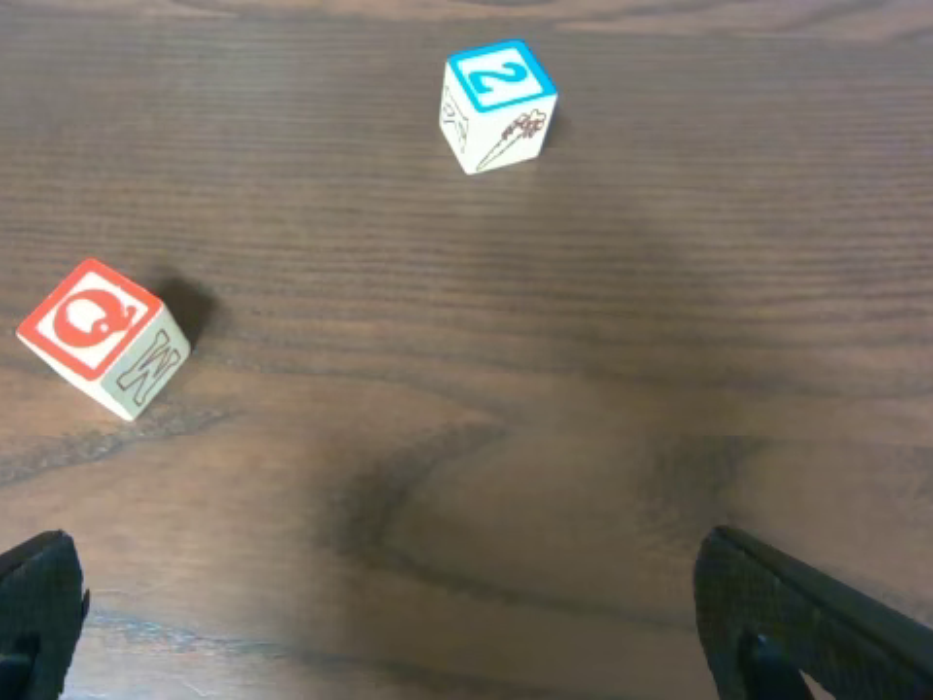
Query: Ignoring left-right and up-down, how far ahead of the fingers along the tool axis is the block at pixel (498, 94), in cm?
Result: 15.2
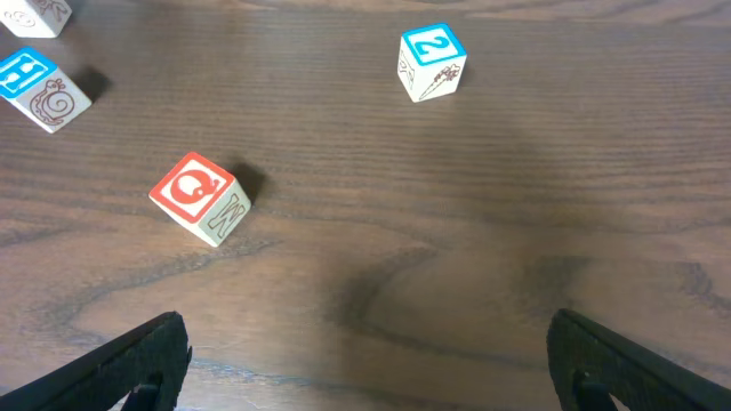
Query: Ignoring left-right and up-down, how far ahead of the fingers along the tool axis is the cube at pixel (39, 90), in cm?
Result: 13.9
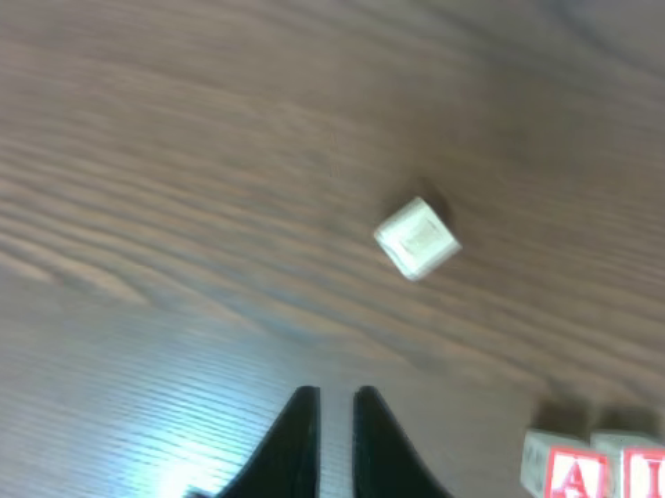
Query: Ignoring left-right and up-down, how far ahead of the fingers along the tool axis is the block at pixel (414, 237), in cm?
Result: 15.0
